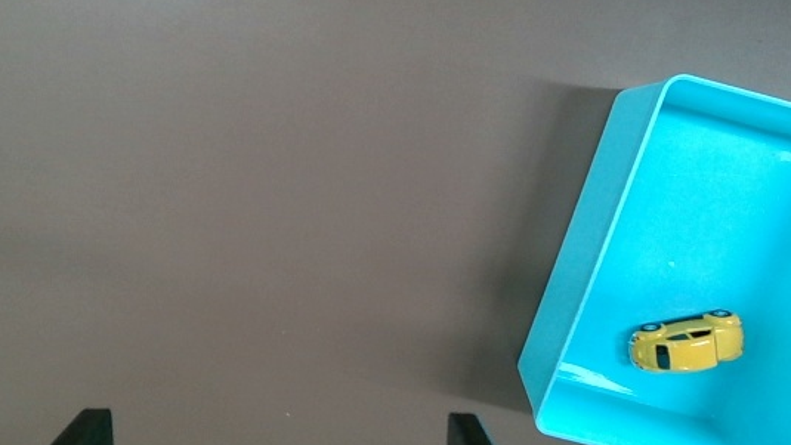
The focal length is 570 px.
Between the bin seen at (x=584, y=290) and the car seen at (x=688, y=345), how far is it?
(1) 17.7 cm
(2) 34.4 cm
1
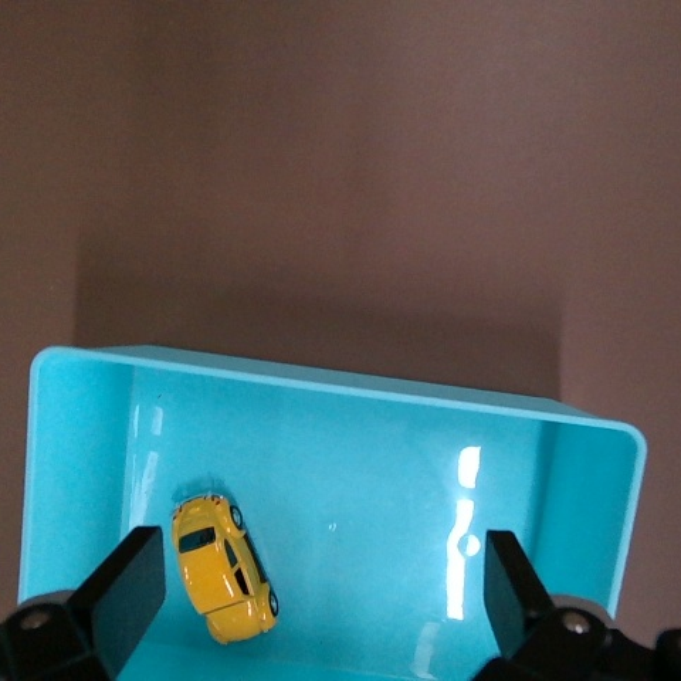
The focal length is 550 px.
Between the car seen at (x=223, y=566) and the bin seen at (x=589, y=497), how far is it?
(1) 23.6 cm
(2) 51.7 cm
1
